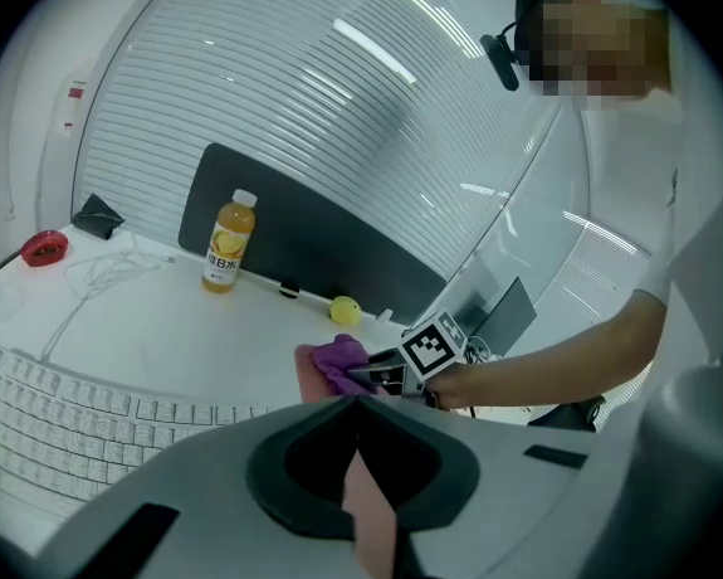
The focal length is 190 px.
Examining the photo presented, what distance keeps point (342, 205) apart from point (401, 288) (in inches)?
12.61

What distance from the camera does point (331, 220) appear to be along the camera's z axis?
42.5cm

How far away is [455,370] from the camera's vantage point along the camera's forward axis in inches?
9.07

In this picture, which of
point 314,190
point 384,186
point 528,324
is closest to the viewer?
point 314,190

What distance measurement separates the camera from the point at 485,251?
0.736 meters

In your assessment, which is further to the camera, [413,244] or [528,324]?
[528,324]

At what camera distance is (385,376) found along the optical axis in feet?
0.884

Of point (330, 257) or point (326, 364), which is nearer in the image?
point (326, 364)

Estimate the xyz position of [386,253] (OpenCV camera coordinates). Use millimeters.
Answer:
(70, -101, 527)

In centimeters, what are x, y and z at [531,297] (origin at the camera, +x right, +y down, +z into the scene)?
(137.0, 4.3, 124.9)

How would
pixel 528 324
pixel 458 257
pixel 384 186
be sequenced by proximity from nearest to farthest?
pixel 384 186
pixel 458 257
pixel 528 324

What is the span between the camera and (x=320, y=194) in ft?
1.263

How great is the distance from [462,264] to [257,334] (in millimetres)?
743

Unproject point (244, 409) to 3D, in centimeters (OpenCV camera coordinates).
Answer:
(-12.6, 12.8, 16.1)

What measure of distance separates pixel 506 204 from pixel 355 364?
0.817 meters

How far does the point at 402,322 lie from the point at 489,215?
543mm

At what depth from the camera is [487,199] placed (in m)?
0.598

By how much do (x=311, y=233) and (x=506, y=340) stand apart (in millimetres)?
1193

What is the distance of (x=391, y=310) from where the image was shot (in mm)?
662

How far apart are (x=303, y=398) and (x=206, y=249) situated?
378 mm

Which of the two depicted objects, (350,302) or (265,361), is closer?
(265,361)

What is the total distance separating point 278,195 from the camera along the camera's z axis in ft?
1.169

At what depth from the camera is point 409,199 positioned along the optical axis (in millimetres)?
510
